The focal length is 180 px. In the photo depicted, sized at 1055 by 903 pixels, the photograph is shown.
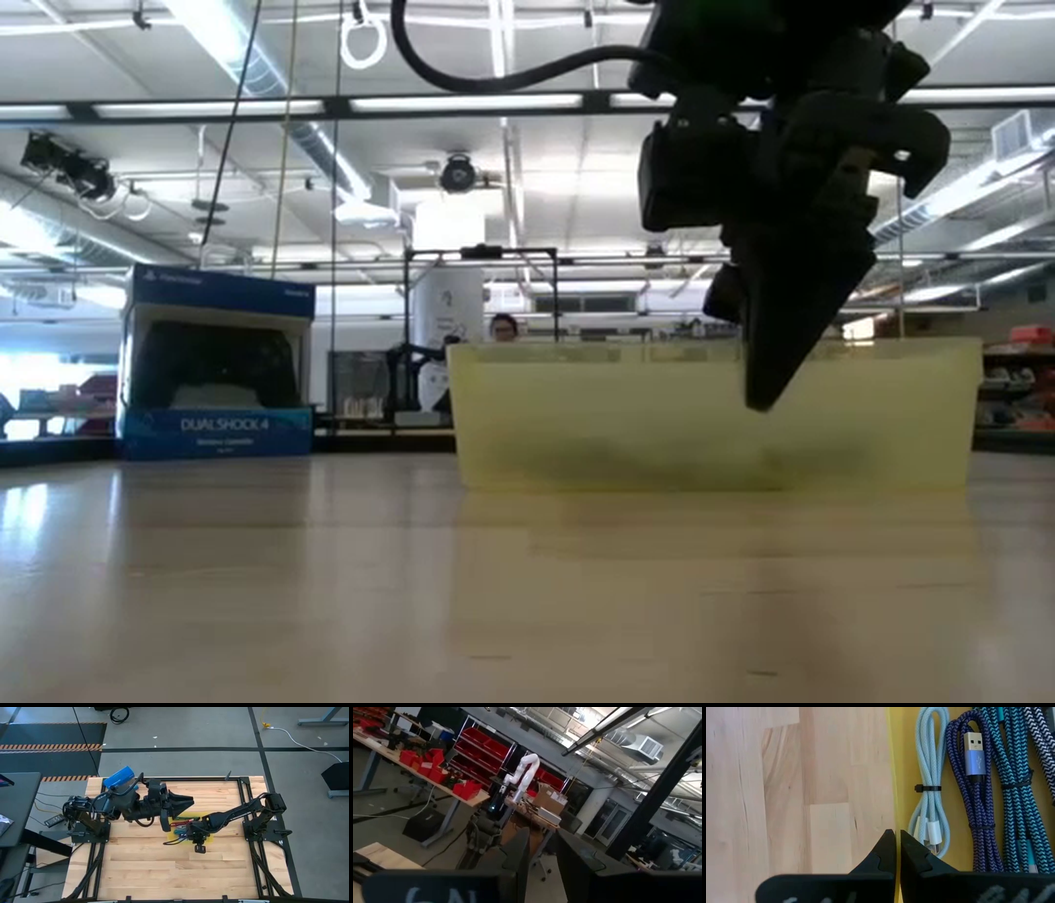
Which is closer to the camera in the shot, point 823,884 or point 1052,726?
point 823,884

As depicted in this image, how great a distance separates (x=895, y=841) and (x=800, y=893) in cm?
5.7

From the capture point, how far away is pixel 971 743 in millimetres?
119

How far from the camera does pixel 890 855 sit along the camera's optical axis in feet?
0.233

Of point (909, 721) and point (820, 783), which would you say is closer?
point (909, 721)

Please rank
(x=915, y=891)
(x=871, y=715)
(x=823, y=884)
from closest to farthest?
(x=823, y=884), (x=915, y=891), (x=871, y=715)

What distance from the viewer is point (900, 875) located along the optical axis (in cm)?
8.7

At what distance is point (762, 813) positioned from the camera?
178 mm

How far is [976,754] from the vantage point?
11.8 centimetres

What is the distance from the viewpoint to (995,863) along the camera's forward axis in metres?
0.119

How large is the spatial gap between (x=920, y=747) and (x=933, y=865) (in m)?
0.090

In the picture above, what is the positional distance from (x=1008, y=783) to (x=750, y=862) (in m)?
0.245

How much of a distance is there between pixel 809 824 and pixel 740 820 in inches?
3.28

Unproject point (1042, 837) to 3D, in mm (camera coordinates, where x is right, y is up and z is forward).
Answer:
(107, -21, 114)

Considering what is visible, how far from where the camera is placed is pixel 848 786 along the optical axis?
0.156 meters

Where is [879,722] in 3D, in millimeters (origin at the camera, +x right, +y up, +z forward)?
(1, 71, 148)

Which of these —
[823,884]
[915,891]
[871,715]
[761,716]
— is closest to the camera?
[823,884]

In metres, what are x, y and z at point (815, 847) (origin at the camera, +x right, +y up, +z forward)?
(-0.060, -0.038, 0.165)

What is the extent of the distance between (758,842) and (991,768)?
22.1 cm

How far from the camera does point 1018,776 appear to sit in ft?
0.388

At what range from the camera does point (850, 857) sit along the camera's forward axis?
0.516ft

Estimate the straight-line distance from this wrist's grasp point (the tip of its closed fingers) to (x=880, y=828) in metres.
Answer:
0.043

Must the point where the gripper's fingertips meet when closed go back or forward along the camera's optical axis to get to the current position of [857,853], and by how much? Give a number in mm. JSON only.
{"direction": "forward", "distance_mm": 47}

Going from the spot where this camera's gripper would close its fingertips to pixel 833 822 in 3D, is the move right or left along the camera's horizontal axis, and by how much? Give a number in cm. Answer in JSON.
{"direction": "left", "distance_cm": 5.1}

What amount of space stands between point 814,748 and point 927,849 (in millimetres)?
138

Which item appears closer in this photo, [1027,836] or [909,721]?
[1027,836]

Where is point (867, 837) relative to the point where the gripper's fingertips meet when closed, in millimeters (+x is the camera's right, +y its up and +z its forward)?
(-20, -9, 44)
